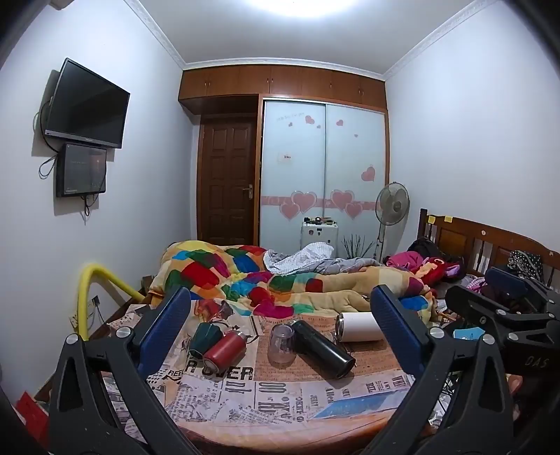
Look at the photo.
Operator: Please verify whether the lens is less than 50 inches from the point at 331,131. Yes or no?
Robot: no
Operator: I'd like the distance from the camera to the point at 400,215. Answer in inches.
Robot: Roughly 74.1 inches from the viewpoint.
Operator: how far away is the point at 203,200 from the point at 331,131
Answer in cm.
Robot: roughly 197.8 centimetres
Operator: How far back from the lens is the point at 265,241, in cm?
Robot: 244.0 centimetres or so.
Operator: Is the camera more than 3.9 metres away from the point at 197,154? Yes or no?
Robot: no
